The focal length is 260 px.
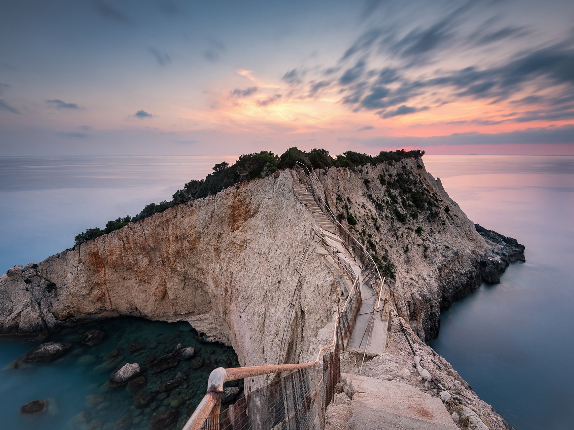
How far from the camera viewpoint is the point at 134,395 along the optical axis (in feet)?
51.6

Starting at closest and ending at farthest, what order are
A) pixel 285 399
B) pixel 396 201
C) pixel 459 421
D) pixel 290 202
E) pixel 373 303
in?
1. pixel 285 399
2. pixel 459 421
3. pixel 373 303
4. pixel 290 202
5. pixel 396 201

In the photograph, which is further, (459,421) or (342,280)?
(342,280)

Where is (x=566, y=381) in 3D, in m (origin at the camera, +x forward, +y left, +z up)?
(19.55, -20.65, -12.32)

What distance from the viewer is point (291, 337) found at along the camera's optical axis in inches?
480

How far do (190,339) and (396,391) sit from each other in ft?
63.8

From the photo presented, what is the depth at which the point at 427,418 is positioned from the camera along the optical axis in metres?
4.93

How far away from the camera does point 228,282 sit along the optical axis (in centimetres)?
1888

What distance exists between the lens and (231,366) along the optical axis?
19206mm

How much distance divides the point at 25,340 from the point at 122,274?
30.1 feet

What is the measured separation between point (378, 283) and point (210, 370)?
530 inches

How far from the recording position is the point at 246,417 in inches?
105

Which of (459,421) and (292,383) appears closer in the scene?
(292,383)

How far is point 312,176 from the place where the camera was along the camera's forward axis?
1883cm

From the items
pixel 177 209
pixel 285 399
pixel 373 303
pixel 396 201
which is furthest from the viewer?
pixel 396 201

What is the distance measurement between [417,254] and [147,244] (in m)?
24.6

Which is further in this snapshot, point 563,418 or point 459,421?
point 563,418

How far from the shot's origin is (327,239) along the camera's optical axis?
42.4 feet

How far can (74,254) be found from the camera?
73.8 ft

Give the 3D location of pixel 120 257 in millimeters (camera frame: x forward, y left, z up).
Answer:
(22112, 14392, -3700)

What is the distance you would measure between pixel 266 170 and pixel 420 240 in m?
18.1

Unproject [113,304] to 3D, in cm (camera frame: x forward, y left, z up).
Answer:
(2330, 1585, -817)

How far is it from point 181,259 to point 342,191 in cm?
1510
